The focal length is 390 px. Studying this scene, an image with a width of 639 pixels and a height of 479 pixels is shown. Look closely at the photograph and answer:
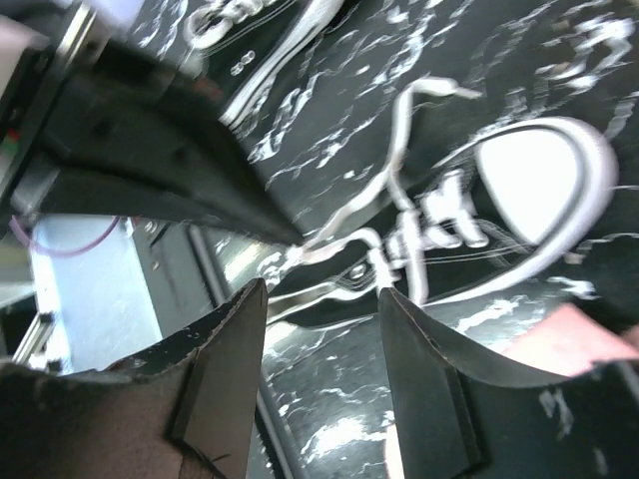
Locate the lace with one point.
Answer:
[394, 150]

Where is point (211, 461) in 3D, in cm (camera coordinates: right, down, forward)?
(-2.4, 4.6, 8.2)

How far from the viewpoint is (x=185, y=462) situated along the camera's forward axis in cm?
7.2

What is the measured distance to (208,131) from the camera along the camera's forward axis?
191 millimetres

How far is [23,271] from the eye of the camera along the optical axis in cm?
244.3

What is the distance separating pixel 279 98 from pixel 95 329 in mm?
537

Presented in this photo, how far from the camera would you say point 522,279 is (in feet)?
0.830

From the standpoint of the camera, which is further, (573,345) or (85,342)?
(85,342)

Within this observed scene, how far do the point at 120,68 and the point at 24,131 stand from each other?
0.165 feet

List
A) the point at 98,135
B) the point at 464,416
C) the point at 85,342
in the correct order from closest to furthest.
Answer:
the point at 464,416
the point at 98,135
the point at 85,342

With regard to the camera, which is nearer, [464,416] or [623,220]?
[464,416]

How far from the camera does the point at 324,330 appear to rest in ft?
1.167

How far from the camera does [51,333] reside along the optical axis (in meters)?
0.821

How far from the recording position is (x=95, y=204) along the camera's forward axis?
145 mm

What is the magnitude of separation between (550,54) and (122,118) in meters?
0.253

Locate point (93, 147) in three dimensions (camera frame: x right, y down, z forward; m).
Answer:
(-0.077, -0.032, 0.129)

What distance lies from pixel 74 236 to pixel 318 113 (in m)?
0.622

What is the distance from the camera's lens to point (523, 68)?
0.255 m
